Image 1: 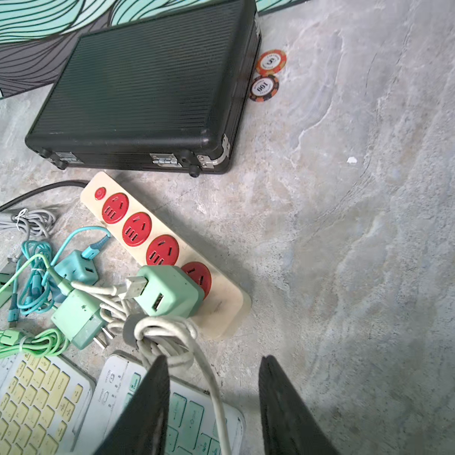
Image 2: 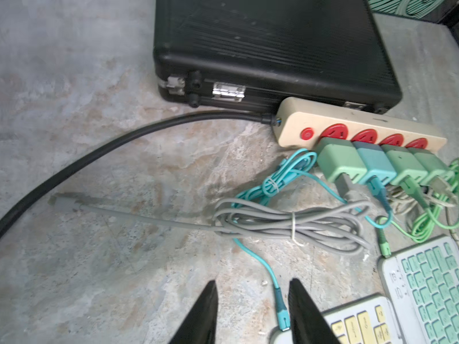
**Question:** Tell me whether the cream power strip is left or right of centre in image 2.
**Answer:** right

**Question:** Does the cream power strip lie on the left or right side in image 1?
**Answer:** left

